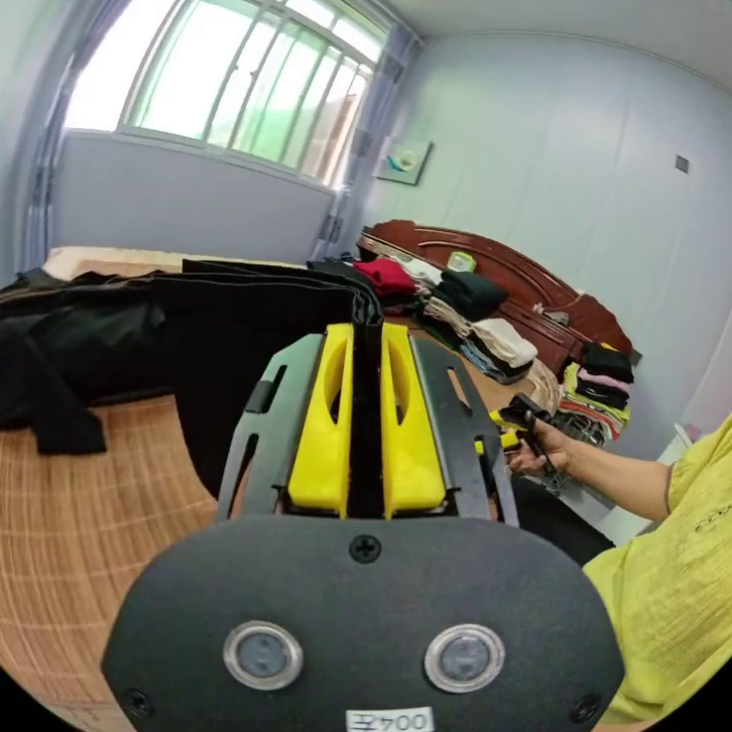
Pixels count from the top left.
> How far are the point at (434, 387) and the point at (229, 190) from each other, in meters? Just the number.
2.30
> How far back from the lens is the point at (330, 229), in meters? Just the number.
2.42
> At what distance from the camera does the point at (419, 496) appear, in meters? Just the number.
0.07
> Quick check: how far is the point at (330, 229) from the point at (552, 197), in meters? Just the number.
1.90
